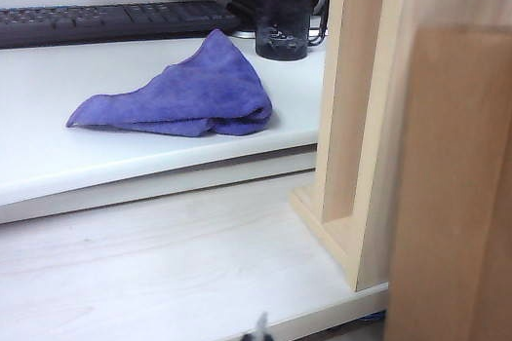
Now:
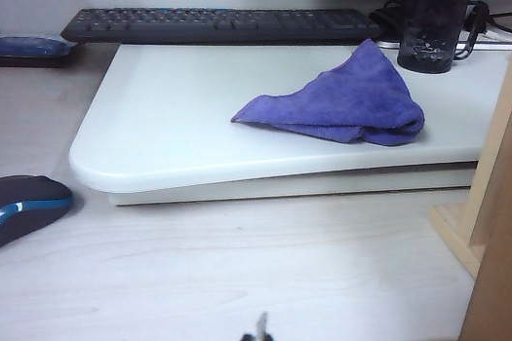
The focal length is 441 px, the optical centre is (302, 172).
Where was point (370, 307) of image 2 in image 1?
[228, 298]
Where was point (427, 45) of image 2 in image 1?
[279, 33]
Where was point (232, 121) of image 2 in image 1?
[68, 126]
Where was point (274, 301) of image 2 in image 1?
[125, 311]
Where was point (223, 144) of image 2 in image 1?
[57, 152]
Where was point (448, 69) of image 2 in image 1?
[304, 56]
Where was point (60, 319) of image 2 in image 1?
out of view
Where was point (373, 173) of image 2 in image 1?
[229, 165]
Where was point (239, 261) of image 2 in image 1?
[86, 276]
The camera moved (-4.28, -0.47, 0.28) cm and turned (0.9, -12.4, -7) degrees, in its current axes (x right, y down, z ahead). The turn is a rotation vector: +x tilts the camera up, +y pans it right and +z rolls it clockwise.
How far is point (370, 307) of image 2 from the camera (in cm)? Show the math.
Match in image 1: (228, 298)
Lens distortion: small
Corrected for the turn = (228, 298) rotated by (-0.9, 12.4, 7) degrees = (309, 299)
Disparity in x = 309 − 370 = -61 px
Pixels from centre = 309 − 302 = 7 px
Depth = (focal length × move right − pixels from centre × move ahead) ÷ disparity = (441 × (-4.28) − 7 × 0.28) ÷ (-61) = (-1887.48 − 1.96) ÷ (-61) = -1889.44 ÷ (-61) = 31.0 cm
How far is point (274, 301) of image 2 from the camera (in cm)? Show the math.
Match in image 1: (125, 311)
Lens distortion: small
Corrected for the turn = (125, 311) rotated by (-0.9, 12.4, 7) degrees = (213, 294)
Disparity in x = 213 − 274 = -61 px
Pixels from centre = 213 − 302 = -89 px
Depth = (focal length × move right − pixels from centre × move ahead) ÷ disparity = (441 × (-4.28) − (-89) × 0.28) ÷ (-61) = (-1887.48 − (-24.92)) ÷ (-61) = -1862.56 ÷ (-61) = 30.5 cm
